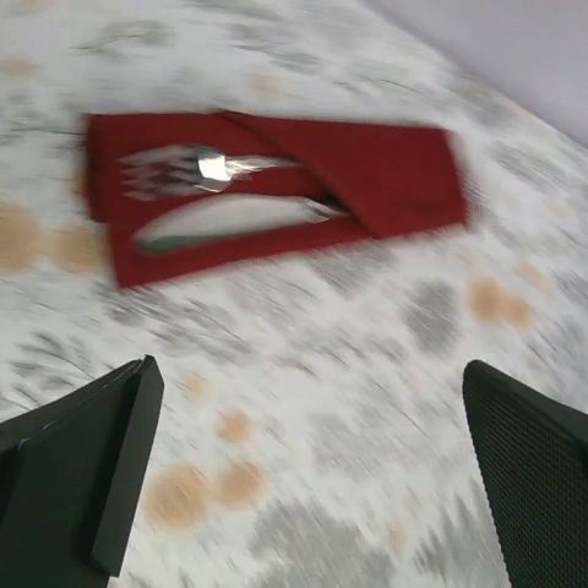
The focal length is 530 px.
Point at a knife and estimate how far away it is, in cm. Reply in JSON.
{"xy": [221, 217], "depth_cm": 32.2}
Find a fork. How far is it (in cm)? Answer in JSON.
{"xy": [178, 170], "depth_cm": 30.2}
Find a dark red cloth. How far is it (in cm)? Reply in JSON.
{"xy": [380, 165], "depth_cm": 35.6}
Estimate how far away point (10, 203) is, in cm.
28.0
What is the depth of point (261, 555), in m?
0.352
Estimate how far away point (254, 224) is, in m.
0.331
